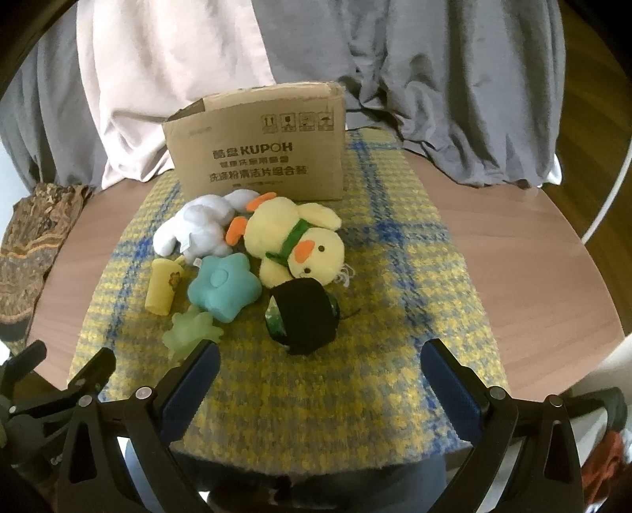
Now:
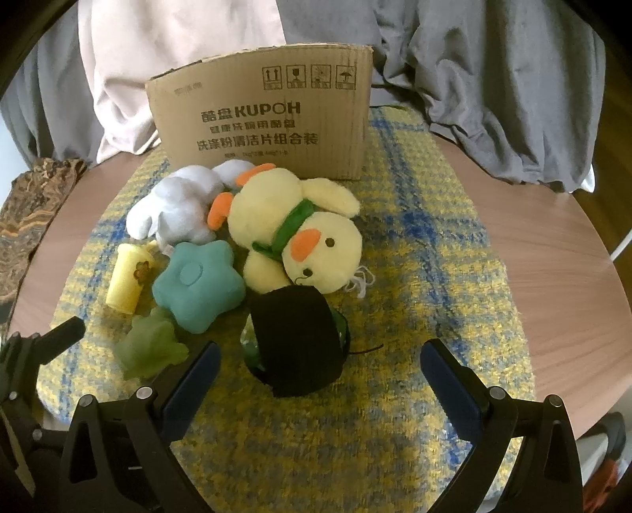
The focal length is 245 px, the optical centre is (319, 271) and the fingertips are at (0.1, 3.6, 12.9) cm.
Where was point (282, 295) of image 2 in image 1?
[294, 283]
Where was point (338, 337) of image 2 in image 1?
[331, 308]
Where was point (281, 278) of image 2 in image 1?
[287, 276]
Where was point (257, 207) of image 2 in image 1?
[267, 227]
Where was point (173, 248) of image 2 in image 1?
[201, 260]
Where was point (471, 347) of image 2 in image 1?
[435, 319]
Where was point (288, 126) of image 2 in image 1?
[283, 161]
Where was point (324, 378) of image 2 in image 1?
[324, 336]
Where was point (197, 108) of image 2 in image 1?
[209, 147]
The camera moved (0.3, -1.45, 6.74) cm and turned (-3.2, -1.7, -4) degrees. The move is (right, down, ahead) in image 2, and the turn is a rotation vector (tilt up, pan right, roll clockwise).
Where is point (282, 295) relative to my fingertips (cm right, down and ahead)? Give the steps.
Match in image 1: (294, 283)
Lens distortion: small
Without the rotation = (294, 283) rotated by (3.2, 1.7, 4) degrees = (301, 268)
Shift in y = 268 − 295 = -27 px
Pixels from centre = 268 − 271 = -3 px
Depth = (focal length × move down − pixels from centre × move ahead) ÷ shift = (245 × (-1.45) − (-3) × 6.74) ÷ (-27) = (-355.25 − (-20.22)) ÷ (-27) = -335.03 ÷ (-27) = 12.4 cm
Right of the camera = (x − centre x) × depth ÷ focal length = (282 − 319) × 12.4 ÷ 245 = -1.9 cm
Down from the camera = (y − centre y) × depth ÷ focal length = (295 − 271) × 12.4 ÷ 245 = 1.2 cm
From the fingertips = (right, down, depth) − fingertips = (-1.9, 1.2, 12.4) − (0.1, 3.6, 12.9) = (-2.0, -2.4, -0.5) cm
Between the fingers? no
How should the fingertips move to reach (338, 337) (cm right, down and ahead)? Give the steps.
Match in image 1: (331, 308)
Lens distortion: small
Without the rotation = (331, 308) rotated by (3.2, 1.7, 4) degrees = (336, 295)
Shift in y = 295 − 337 = -42 px
Pixels from centre = 295 − 271 = 24 px
Depth = (focal length × move down − pixels from centre × move ahead) ÷ shift = (245 × (-1.45) − 24 × 6.74) ÷ (-42) = (-355.25 − 161.76) ÷ (-42) = -517.01 ÷ (-42) = 12.3 cm
Right of the camera = (x − centre x) × depth ÷ focal length = (338 − 319) × 12.3 ÷ 245 = 1.0 cm
Down from the camera = (y − centre y) × depth ÷ focal length = (337 − 271) × 12.3 ÷ 245 = 3.3 cm
From the fingertips = (right, down, depth) − fingertips = (1.0, 3.3, 12.3) − (0.1, 3.6, 12.9) = (0.9, -0.3, -0.6) cm
Between the fingers? yes
